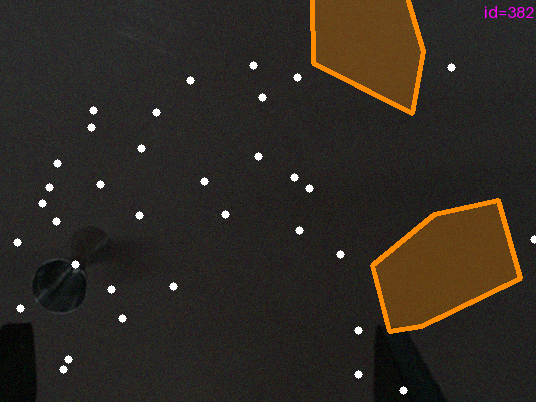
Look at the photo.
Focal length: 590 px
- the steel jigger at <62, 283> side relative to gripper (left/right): left
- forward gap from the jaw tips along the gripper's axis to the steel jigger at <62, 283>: 323 mm
